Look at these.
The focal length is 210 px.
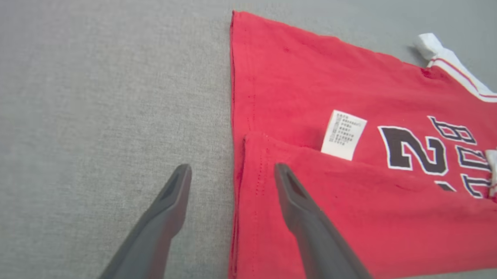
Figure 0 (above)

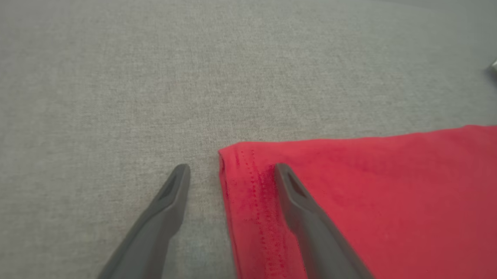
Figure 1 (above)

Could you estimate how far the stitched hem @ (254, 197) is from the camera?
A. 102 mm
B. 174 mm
A
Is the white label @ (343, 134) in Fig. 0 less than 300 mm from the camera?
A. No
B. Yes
B
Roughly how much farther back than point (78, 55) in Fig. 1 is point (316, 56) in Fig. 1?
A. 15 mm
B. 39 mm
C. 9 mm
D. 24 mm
B
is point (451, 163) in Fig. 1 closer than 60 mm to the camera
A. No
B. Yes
A
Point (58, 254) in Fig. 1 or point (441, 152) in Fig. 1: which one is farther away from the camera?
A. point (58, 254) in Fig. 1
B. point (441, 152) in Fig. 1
B
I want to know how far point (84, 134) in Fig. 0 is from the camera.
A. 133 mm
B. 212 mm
A
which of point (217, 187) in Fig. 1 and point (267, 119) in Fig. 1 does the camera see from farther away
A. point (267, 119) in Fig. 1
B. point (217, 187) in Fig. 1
A
